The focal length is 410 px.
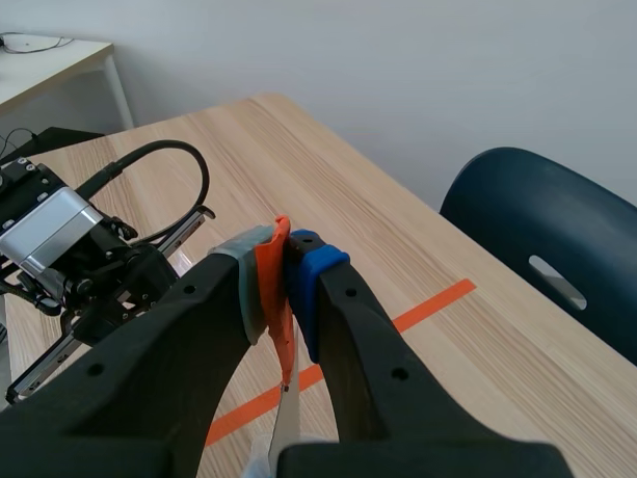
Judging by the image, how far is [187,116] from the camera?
0.886 metres

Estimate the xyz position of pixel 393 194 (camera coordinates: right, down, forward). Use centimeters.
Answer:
(12.3, -7.3, 67.0)

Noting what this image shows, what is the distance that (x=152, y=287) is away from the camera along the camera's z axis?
25.8 centimetres

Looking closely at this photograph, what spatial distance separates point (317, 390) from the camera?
0.434 m

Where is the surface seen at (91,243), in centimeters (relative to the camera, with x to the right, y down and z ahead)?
(-14.2, 0.3, 25.3)

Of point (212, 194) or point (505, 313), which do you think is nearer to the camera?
point (505, 313)

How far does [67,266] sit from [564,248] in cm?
62.0

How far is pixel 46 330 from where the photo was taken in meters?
0.500

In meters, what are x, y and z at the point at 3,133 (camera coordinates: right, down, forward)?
(-1.031, -0.346, 1.314)

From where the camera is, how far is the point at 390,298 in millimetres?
519

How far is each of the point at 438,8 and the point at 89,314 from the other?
784mm

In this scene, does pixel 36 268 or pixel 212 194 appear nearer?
pixel 36 268

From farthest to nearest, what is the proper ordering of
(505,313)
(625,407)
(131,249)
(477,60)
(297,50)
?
(297,50), (477,60), (505,313), (625,407), (131,249)

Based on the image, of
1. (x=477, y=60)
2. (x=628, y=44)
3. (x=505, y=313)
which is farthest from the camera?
(x=477, y=60)

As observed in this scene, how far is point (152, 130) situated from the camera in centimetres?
84.8

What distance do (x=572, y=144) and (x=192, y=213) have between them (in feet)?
2.535

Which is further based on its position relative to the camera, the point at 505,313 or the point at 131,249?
the point at 505,313

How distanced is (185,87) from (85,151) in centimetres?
44.0

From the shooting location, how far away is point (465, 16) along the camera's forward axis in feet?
2.408

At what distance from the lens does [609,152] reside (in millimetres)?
751

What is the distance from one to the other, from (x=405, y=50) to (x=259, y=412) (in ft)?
2.432

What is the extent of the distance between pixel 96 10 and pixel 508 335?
1251mm

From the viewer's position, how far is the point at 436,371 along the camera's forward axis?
0.446 m
